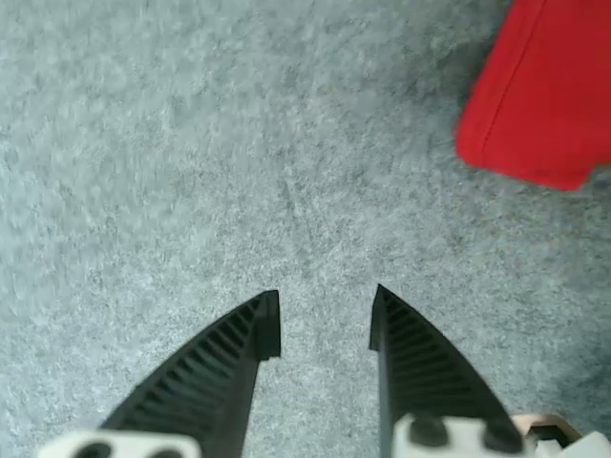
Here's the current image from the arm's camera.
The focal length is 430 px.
Between the spot at (x=238, y=346) and the spot at (x=246, y=50), the greater distance from the camera belongs to the spot at (x=246, y=50).
Between the spot at (x=121, y=387) and the spot at (x=379, y=219), the greater distance from the camera belongs to the spot at (x=121, y=387).
The vector from the spot at (x=121, y=387) to the spot at (x=238, y=346) has a length of 25 centimetres.
The spot at (x=379, y=219) and the spot at (x=246, y=50) sit about 12 centimetres from each other.
The distance between the lens and the spot at (x=361, y=235) is 25 centimetres.
The distance of the spot at (x=361, y=235) from the spot at (x=70, y=126) is about 20 centimetres.
Measured from the camera, the spot at (x=301, y=353) is 28 centimetres away.
